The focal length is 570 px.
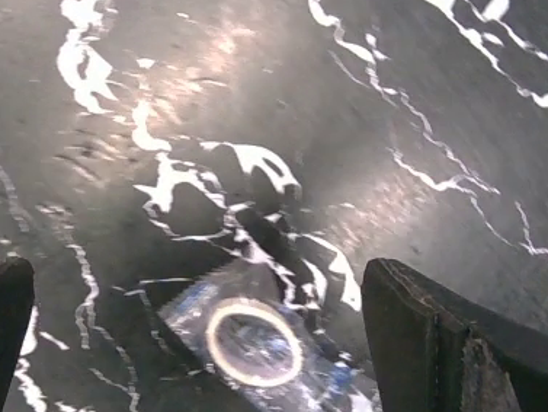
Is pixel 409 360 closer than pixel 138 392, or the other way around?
pixel 409 360

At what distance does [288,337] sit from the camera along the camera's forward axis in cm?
21.5

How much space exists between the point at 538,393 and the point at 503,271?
0.166 m

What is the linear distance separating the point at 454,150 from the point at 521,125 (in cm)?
2.7

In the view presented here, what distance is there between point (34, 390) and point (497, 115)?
0.208 metres

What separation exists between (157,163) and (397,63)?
0.319 feet

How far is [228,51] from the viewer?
8.32 inches

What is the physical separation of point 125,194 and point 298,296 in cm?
7.7

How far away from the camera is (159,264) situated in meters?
0.217

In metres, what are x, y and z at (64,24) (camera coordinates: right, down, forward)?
(-0.077, -0.067, 0.205)

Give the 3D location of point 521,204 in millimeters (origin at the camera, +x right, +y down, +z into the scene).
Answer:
(94, -1, 227)

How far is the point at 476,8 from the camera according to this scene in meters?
0.217

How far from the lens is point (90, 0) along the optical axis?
0.205 meters

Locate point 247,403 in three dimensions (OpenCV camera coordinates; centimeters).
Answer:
(-1.1, 7.8, 22.6)

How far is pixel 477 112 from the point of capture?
0.221 m

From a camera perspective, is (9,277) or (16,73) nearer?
(9,277)

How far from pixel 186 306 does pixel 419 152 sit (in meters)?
0.106

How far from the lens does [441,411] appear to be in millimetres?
102

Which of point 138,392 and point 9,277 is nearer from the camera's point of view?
point 9,277

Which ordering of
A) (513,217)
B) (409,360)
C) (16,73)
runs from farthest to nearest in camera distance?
(513,217) > (16,73) > (409,360)

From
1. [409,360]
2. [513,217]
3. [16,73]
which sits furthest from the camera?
[513,217]

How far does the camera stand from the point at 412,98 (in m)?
0.219

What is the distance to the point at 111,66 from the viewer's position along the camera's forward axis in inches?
8.19
